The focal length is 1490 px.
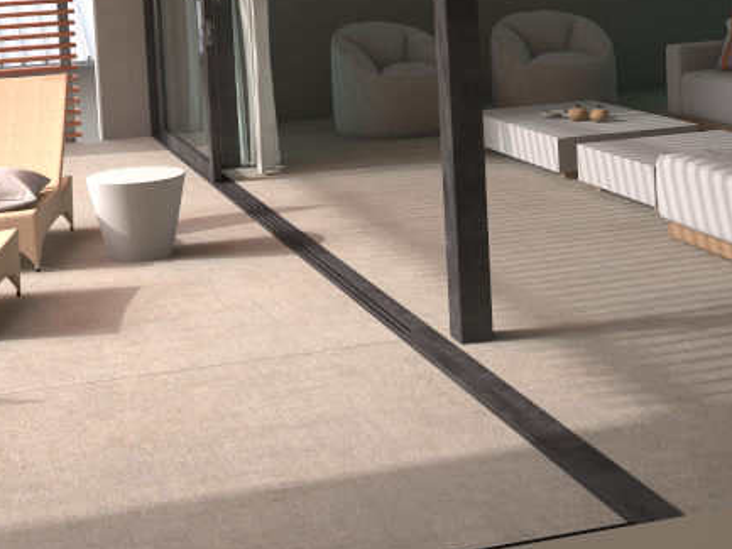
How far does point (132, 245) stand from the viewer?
23.4 feet

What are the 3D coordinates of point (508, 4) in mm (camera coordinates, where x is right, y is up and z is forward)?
(1165, 2193, 12059)

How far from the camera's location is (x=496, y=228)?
7395mm

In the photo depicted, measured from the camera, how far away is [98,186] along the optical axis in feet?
23.2

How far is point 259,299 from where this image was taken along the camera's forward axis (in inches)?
250

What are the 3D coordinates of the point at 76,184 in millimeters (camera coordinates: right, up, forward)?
(-1816, 559, 9419)

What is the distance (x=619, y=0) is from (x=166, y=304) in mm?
7098

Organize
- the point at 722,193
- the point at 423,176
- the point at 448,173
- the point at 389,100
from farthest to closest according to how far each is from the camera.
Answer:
the point at 389,100 → the point at 423,176 → the point at 722,193 → the point at 448,173

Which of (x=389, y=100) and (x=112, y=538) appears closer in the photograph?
(x=112, y=538)

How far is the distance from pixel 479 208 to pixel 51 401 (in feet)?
5.32

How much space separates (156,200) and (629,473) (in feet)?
11.3

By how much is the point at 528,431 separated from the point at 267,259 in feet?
9.00

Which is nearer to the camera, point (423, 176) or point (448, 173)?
point (448, 173)

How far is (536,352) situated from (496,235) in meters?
1.94

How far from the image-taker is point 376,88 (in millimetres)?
10412

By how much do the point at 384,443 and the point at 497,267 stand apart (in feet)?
7.01

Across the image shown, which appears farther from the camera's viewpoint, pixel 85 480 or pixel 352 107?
pixel 352 107

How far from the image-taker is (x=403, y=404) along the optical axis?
4943mm

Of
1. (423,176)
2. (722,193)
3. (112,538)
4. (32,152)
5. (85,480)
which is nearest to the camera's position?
(112,538)

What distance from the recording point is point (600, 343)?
542 centimetres

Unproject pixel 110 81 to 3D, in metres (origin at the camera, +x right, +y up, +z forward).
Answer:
(-1.94, 1.45, 11.27)

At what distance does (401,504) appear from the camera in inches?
163

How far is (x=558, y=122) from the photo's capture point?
9128 mm
